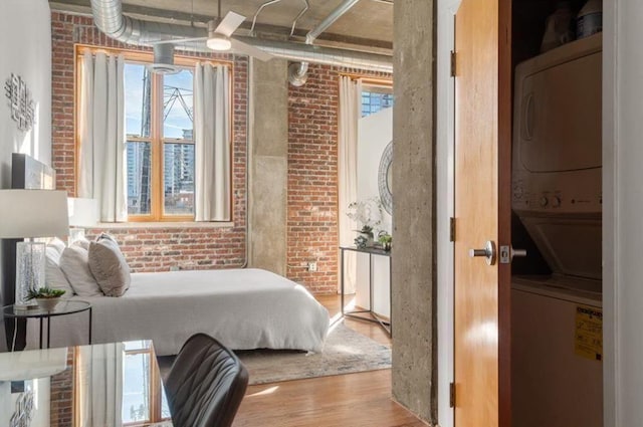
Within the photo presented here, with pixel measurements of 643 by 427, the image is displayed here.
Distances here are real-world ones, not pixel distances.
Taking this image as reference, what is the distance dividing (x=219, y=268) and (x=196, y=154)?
152 centimetres

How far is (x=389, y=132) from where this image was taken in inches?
235

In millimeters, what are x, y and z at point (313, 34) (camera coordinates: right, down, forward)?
(-94, -2220, 6367)

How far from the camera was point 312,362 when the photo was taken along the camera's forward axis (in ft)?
13.7

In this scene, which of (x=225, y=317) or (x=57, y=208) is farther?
(x=225, y=317)

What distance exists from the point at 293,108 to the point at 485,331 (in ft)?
18.5

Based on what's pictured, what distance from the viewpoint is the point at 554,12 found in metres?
2.73

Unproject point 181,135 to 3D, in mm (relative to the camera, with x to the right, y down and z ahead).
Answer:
(-1803, -1008, 6598)

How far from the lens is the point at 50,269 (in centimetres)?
369

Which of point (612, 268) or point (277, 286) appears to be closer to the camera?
point (612, 268)

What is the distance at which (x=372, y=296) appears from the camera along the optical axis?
19.7 feet

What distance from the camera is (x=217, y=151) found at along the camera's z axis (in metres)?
6.66

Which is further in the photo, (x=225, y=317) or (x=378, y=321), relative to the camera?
(x=378, y=321)

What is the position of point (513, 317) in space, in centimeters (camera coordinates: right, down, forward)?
(90, 49, 241)

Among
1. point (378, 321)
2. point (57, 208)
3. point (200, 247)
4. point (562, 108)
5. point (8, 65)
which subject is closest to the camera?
point (562, 108)

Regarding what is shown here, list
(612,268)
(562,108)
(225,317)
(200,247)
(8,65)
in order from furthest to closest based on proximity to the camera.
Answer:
(200,247), (225,317), (8,65), (562,108), (612,268)

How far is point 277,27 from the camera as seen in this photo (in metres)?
6.70

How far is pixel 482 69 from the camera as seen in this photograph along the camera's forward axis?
81.9 inches

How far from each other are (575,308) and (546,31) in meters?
1.42

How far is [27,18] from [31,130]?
0.93 meters

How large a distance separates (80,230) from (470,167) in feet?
16.2

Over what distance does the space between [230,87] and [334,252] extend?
2.70 m

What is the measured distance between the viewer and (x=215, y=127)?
6.66 metres
